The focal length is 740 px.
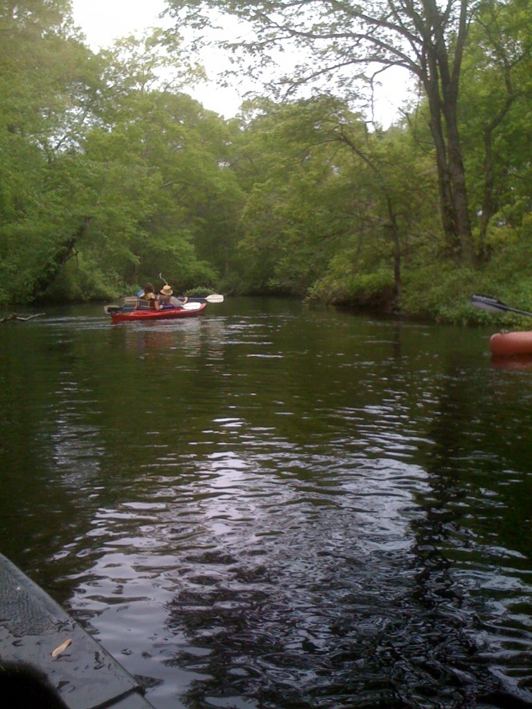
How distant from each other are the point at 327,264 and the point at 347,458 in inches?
1328

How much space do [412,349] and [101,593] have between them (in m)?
12.9

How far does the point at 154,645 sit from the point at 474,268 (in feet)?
78.1

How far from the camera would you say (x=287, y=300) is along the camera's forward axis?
45469 mm

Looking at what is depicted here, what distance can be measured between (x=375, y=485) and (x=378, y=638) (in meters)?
2.70

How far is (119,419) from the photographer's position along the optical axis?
30.2ft

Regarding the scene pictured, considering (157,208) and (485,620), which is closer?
(485,620)

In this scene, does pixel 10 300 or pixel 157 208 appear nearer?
pixel 10 300

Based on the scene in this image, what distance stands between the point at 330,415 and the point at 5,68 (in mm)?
29794

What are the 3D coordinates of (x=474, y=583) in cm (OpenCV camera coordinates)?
(123, 136, 441)

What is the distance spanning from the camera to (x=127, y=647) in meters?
3.70

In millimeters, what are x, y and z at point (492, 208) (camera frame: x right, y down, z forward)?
(9393, -6066, 30828)

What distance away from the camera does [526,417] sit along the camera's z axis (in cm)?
926

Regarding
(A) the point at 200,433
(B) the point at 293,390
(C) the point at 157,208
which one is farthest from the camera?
(C) the point at 157,208

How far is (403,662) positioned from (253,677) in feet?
2.35

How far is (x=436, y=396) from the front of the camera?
10.8 metres

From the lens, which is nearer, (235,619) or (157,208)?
(235,619)

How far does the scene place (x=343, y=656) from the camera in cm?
361

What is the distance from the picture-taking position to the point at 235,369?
13664 mm

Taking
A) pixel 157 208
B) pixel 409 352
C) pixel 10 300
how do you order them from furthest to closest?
pixel 157 208 > pixel 10 300 > pixel 409 352

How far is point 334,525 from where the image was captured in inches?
213

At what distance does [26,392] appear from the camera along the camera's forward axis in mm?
11266

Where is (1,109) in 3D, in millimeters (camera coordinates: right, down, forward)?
(-10105, -9390, 28469)
